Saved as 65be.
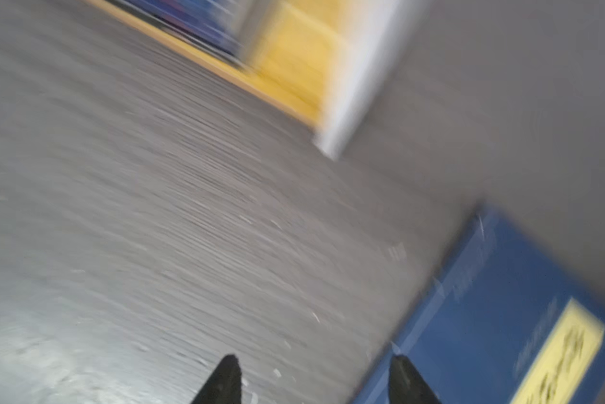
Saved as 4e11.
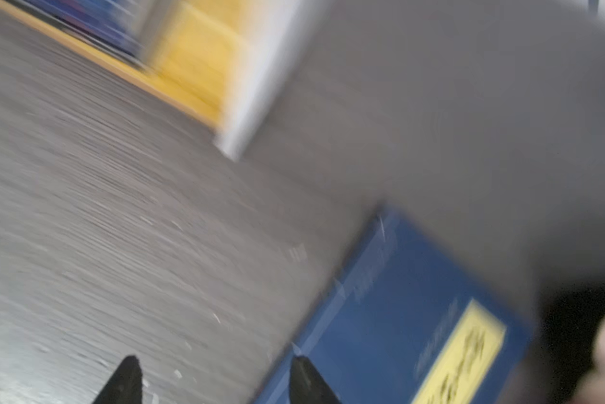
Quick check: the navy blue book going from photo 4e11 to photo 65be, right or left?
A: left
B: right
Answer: B
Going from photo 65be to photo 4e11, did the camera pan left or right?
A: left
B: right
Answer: B
